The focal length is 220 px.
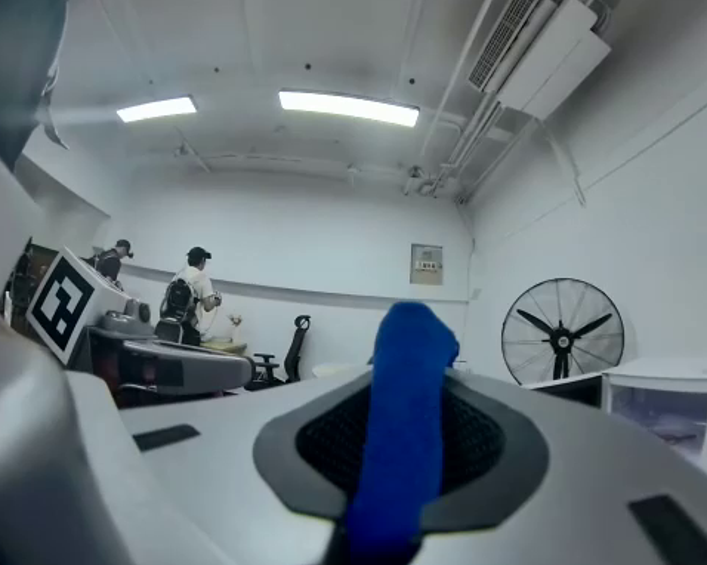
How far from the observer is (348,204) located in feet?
9.61

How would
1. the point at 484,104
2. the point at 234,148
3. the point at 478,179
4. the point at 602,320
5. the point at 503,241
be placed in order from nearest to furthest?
the point at 602,320, the point at 484,104, the point at 503,241, the point at 478,179, the point at 234,148

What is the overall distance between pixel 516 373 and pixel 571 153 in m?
1.81

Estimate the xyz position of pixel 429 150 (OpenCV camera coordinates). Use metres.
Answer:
(0.884, -1.629, 2.324)

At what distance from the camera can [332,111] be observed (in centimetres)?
160.6

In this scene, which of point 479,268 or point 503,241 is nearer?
point 503,241

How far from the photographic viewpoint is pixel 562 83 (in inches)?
30.38

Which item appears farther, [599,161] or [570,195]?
[570,195]

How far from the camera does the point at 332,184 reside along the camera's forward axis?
2.97 m

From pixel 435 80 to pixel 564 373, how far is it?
105.93 inches

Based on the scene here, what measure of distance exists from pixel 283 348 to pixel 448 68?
3.51 metres

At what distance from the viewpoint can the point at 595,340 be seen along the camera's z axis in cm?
82.0

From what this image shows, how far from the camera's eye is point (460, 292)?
110.20 inches

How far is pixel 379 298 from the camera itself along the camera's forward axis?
2.79m

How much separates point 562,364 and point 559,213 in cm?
123.0

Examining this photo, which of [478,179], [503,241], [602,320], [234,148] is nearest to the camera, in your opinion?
[602,320]

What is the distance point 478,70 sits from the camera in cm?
104.5

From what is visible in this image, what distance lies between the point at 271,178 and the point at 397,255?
2089 millimetres

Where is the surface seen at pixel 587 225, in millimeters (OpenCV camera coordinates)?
(1664, -374, 1014)

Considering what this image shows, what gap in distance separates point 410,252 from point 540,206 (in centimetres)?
168.0

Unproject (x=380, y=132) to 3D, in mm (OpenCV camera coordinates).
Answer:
(260, -1782, 2292)

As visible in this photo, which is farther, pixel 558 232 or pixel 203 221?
pixel 203 221

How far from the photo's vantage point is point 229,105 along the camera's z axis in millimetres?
2131
